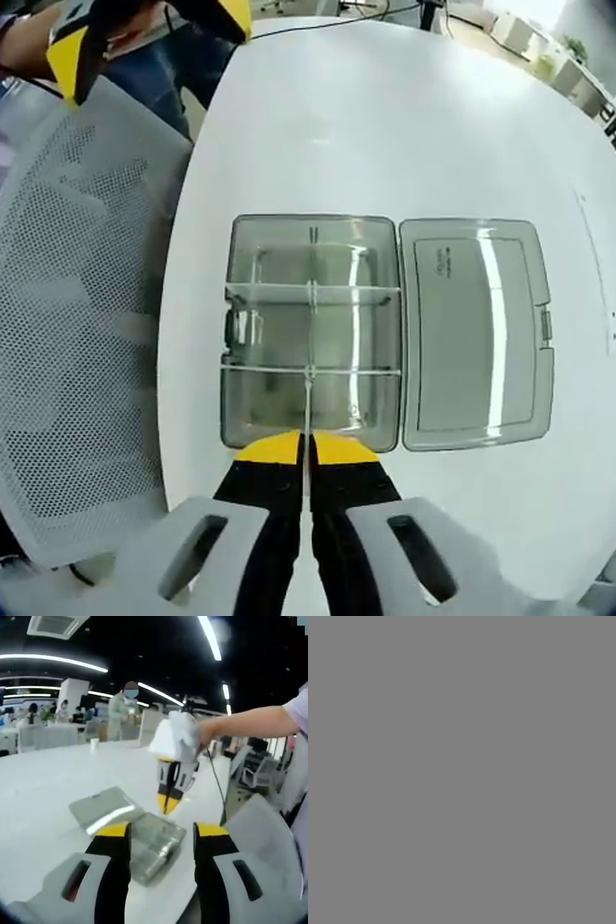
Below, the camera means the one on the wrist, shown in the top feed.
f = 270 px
1. I'm wondering how far the spot at pixel 93,196 is from the white table near 379,141.
[A] 206 millimeters
[B] 298 millimeters
[C] 142 millimeters
[B]
2. Estimate, in the real 3D scene, the distance from the spot at pixel 391,326 to the spot at pixel 422,264.
[A] 24 millimeters
[B] 52 millimeters
[B]
3. Estimate the distance from the camera to the spot at pixel 93,196.
[A] 103 millimeters
[B] 174 millimeters
[B]
4. Calculate the distance from the spot at pixel 113,185 to the spot at pixel 407,386.
[A] 2234 millimeters
[B] 591 millimeters
[C] 1149 millimeters
[D] 304 millimeters
[D]
